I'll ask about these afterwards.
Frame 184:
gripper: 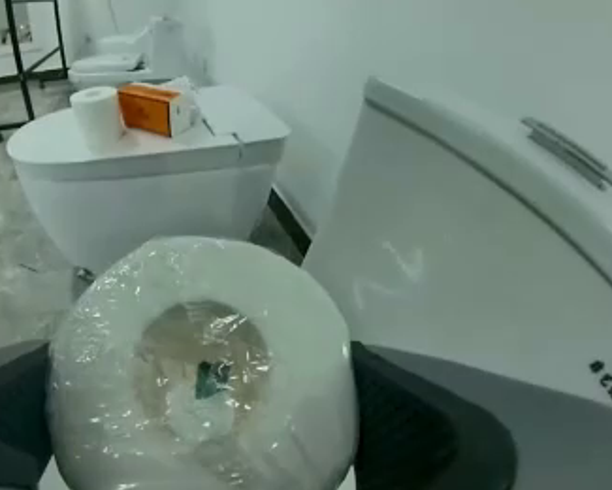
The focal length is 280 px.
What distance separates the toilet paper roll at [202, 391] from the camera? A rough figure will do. 7 cm
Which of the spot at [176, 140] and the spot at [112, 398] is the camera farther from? The spot at [176, 140]
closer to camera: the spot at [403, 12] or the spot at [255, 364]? The spot at [255, 364]
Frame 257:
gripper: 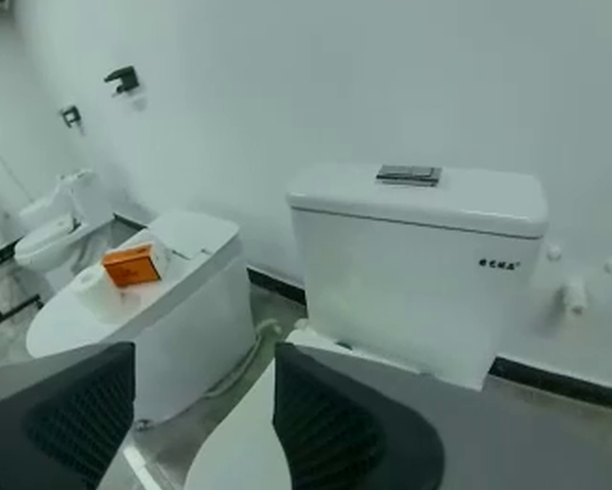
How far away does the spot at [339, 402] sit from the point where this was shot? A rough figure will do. 8 cm
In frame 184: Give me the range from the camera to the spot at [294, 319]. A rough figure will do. 8 cm
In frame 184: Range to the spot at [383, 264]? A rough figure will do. 31 cm
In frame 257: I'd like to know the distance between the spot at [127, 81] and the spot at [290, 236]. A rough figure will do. 104 cm
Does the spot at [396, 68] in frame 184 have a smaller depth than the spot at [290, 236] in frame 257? Yep
